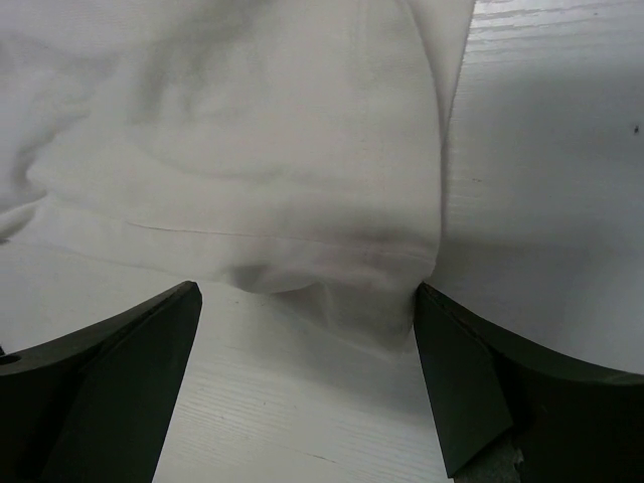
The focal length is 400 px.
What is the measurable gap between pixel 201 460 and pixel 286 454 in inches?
2.85

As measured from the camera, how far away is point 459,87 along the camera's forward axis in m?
0.12

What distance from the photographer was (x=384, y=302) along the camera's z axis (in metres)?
0.15

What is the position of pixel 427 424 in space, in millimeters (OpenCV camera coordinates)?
(47, 79, 174)

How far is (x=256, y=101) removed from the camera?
14.6 cm

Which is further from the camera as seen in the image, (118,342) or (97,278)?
(97,278)

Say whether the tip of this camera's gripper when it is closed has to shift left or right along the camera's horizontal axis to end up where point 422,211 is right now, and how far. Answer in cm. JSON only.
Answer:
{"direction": "right", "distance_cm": 4.1}

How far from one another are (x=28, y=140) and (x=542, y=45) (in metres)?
0.23

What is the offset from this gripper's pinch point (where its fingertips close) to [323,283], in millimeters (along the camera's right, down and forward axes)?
(7, -2, 11)

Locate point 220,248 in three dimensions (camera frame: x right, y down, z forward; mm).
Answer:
(-46, 0, 178)

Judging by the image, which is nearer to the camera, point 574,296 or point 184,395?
point 574,296

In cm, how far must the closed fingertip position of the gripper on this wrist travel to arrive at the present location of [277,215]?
3.4

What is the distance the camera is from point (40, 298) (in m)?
0.25

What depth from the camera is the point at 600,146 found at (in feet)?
0.37

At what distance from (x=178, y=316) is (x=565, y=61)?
0.449 ft

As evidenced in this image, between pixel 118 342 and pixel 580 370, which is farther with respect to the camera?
pixel 118 342

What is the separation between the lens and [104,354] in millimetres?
84

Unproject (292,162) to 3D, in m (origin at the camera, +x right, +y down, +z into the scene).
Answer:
(-0.011, -0.032, 0.150)

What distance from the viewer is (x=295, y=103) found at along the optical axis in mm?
141

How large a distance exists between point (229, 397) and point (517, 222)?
17.3 cm

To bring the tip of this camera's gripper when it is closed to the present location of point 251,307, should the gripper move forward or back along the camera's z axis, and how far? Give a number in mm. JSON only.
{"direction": "forward", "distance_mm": 37}

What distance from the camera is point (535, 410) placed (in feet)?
0.21

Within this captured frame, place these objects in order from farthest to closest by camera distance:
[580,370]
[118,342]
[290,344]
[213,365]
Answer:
[213,365]
[290,344]
[118,342]
[580,370]

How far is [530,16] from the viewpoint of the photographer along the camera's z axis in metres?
0.11

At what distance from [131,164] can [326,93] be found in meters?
0.10

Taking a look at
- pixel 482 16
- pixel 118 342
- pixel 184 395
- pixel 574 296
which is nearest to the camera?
pixel 118 342

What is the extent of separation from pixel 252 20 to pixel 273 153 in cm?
4.6
